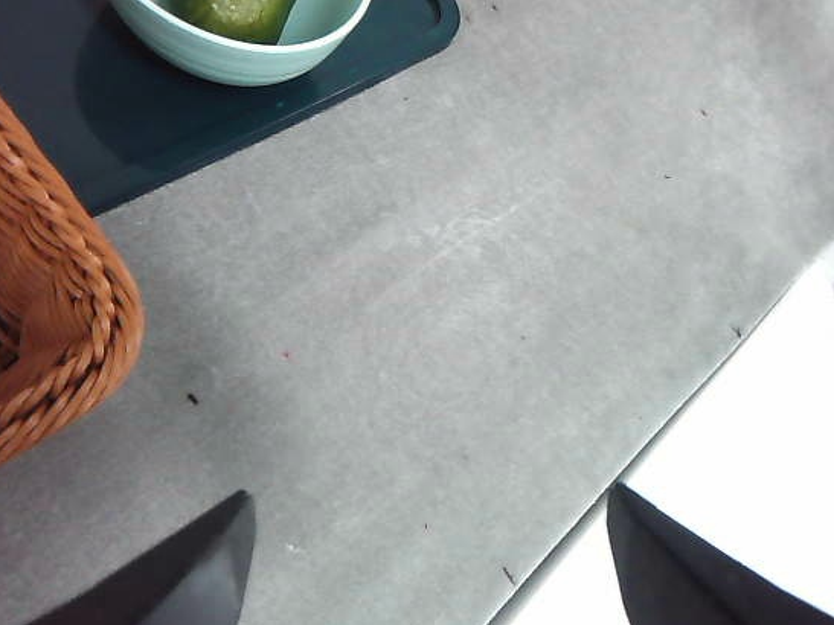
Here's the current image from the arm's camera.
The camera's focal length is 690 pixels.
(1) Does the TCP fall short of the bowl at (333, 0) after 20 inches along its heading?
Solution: No.
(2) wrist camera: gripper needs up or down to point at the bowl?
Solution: Up.
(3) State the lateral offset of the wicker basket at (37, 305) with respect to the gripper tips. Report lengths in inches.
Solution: Left 5.4 inches.
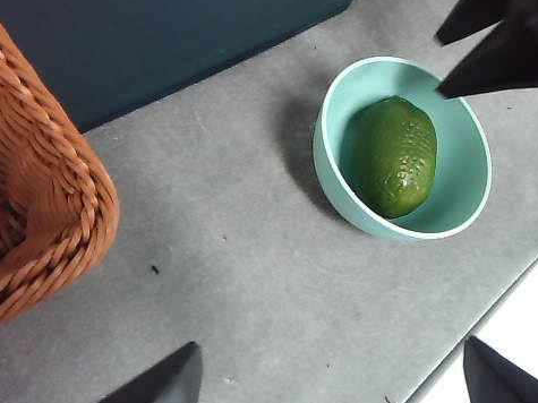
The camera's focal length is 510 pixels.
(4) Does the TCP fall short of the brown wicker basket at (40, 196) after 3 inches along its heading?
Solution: Yes.
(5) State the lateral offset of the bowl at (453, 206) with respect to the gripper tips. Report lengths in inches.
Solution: Right 3.0 inches.
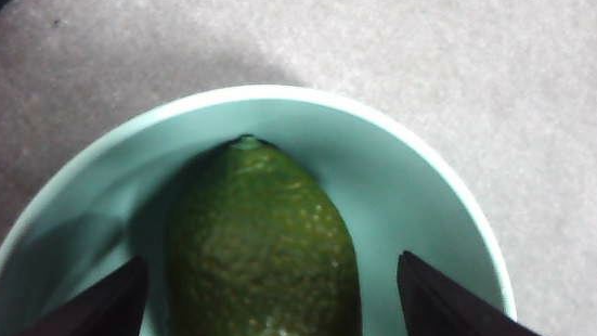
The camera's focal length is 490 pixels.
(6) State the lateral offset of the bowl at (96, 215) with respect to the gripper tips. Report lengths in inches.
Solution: Left 1.8 inches.
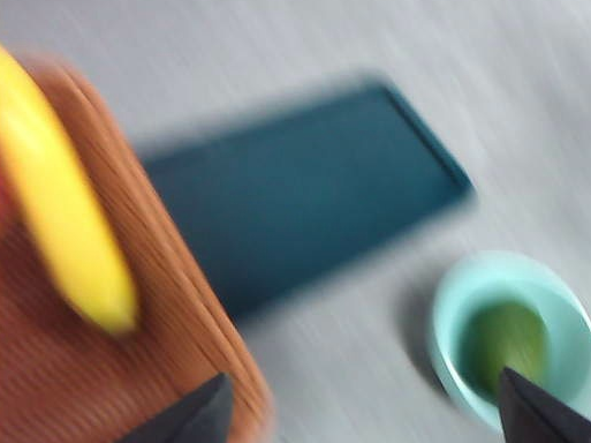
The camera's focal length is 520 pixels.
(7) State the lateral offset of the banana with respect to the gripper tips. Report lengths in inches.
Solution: Left 7.2 inches.
